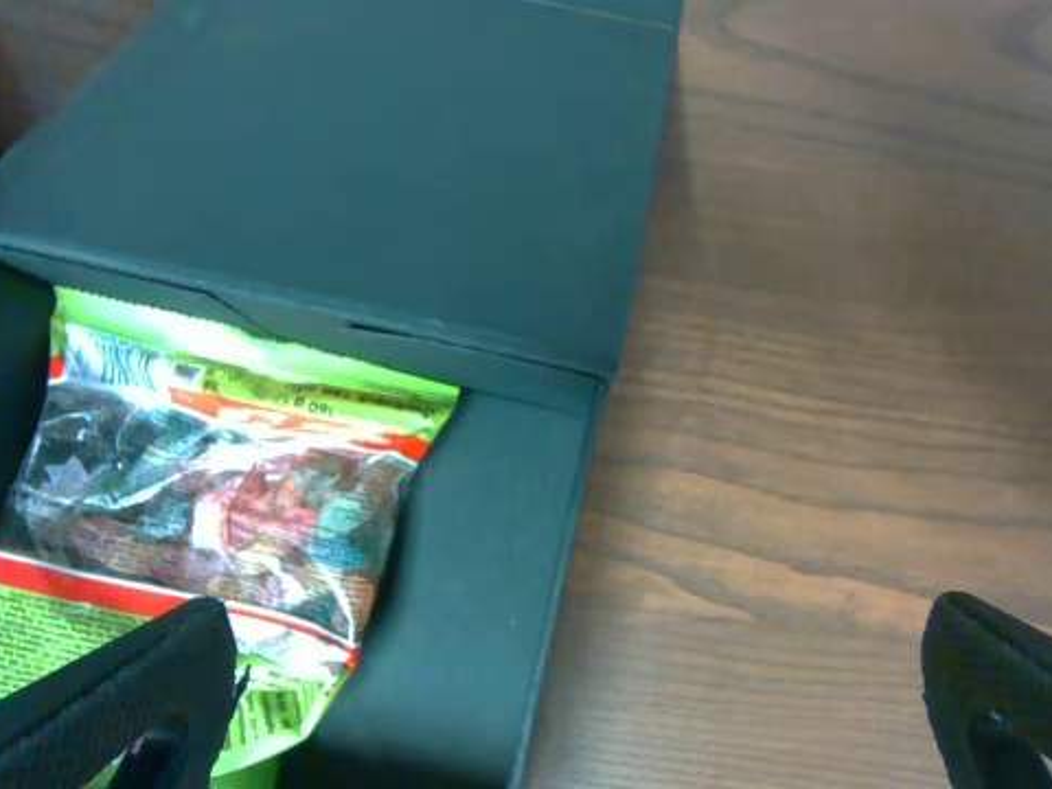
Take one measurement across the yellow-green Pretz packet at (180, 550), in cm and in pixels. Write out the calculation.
Real size: about 13.1 cm
Endpoints: (7, 502), (372, 605)
Size in the image = sqrt((372 - 7)^2 + (605 - 502)^2) = 379 px
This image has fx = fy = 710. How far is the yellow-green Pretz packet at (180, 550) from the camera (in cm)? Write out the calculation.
Depth = focal length * real size / size in the image = 710 * 13.1 / 379 = 24.5 cm
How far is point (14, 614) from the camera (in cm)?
23.4
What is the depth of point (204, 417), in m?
0.248
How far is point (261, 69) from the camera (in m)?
0.259
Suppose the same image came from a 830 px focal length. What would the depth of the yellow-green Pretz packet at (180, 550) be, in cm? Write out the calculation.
Depth = focal length * real size / size in the image = 830 * 13.1 / 379 = 28.7 cm
